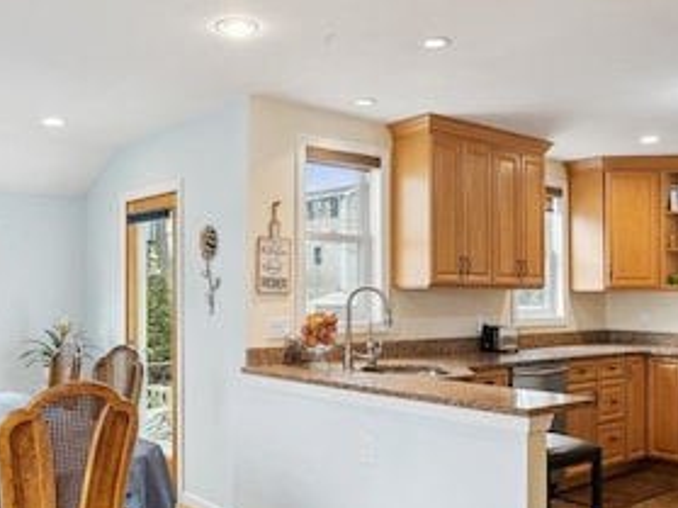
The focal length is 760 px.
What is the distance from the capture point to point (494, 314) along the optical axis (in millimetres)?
5454

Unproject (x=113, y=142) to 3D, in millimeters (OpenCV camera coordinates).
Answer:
(-1565, -766, 5162)

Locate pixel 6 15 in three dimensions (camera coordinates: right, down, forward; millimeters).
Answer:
(-1264, -899, 2834)

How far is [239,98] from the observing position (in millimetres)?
4031

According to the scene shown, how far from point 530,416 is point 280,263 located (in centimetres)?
188

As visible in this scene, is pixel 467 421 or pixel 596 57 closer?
pixel 467 421

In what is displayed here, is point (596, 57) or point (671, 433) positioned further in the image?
point (671, 433)

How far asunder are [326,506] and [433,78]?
6.89 ft

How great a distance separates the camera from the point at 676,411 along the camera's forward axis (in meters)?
5.47

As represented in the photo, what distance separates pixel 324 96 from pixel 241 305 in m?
1.19

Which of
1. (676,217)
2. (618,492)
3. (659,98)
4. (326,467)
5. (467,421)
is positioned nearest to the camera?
(467,421)

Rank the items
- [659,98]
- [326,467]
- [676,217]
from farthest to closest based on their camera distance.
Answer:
[676,217] > [659,98] > [326,467]

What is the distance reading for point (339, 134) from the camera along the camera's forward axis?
445 centimetres

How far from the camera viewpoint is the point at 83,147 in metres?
5.28

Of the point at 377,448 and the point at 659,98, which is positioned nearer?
the point at 377,448

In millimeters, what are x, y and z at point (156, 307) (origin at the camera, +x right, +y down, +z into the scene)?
(-1274, 375, 5181)

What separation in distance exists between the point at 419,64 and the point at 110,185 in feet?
9.41

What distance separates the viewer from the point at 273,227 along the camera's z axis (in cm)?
409

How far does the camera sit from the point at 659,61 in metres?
3.52

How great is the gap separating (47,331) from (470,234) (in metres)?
3.29

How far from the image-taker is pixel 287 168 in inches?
164

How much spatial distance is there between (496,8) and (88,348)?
4142mm

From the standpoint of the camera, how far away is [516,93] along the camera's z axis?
4056 millimetres
